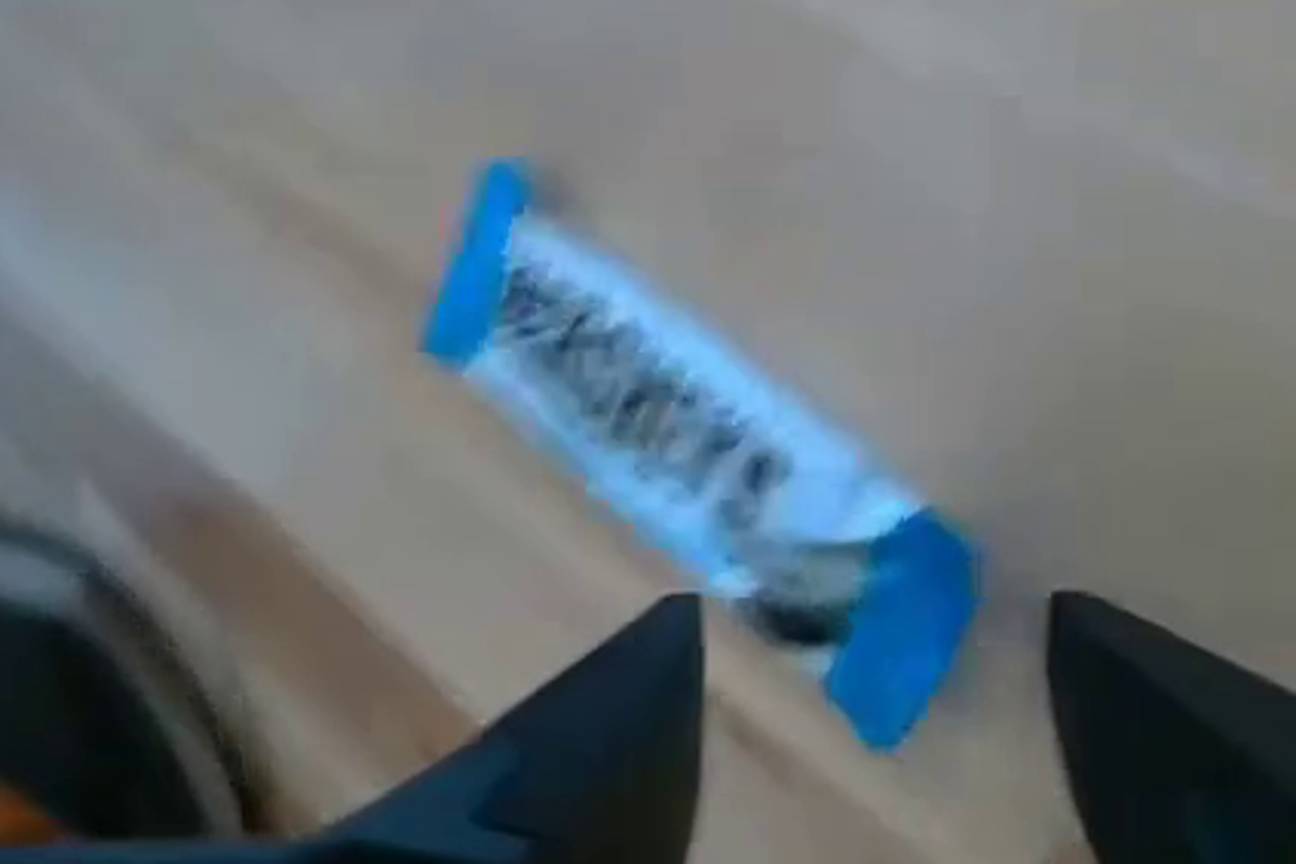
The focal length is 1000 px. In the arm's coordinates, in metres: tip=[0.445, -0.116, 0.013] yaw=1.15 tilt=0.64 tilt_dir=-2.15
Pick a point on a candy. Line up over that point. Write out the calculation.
Candy: pixel (690, 464)
Spot straight below the gripper: (936, 609)
Offset right in the image ~ -0.037 m
Offset up in the image ~ 0.012 m
Image right, in the arm's axes = (cos(yaw), sin(yaw)) = (cos(1.15), sin(1.15)) = (0.408, 0.913)
Image up, in the arm's axes = (-sin(yaw), cos(yaw)) = (-0.913, 0.408)
Move = offset right * image right + offset up * image up = -0.037 * (0.408, 0.913) + 0.012 * (-0.913, 0.408) = (-0.026, -0.029) m
Target = tip + move = (0.445, -0.116) + (-0.026, -0.029) = (0.419, -0.145) m
Length of the move = sqrt((-0.026)**2 + (-0.029)**2) = 0.039 m
Lined up before moving (within 0.02 m)? 0.039 >= 0.02, so no
